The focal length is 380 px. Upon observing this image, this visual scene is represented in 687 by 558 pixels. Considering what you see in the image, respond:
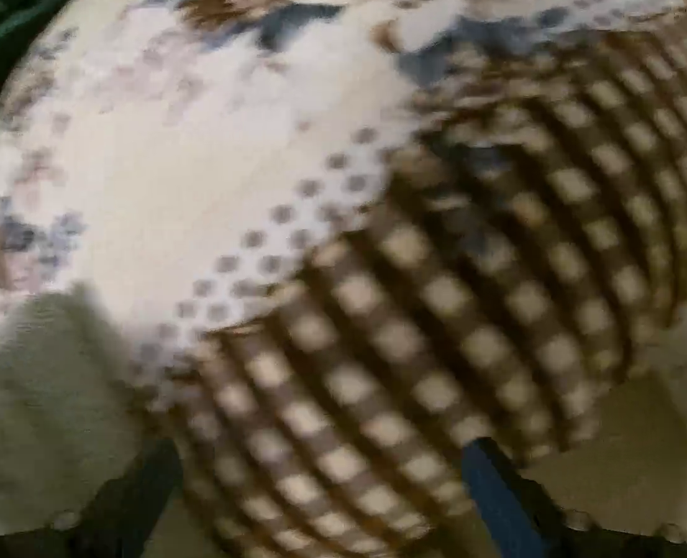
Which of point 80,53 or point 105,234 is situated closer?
point 105,234

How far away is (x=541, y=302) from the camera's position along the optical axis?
152mm

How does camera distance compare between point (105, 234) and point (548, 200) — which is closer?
point (548, 200)

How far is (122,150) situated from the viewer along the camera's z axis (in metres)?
0.243

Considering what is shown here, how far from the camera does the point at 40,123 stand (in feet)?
1.041

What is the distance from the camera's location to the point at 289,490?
173mm

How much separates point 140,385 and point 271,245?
0.129m

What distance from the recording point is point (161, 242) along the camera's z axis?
0.216 metres

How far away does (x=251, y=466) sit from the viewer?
7.11 inches

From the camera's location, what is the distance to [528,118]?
0.160 m

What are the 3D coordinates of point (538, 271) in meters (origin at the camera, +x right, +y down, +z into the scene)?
(0.086, -0.006, 0.153)

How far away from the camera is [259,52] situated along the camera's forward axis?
214 mm

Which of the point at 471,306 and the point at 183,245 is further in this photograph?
the point at 183,245

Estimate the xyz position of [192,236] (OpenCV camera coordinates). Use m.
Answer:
(-0.087, -0.026, 0.207)

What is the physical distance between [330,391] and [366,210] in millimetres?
86

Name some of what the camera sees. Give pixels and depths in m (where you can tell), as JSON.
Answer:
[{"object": "bed", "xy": [177, 182], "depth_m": 0.217}, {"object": "pants", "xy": [31, 384]}]

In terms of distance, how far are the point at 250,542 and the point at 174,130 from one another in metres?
0.266

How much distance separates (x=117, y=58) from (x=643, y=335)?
0.457m
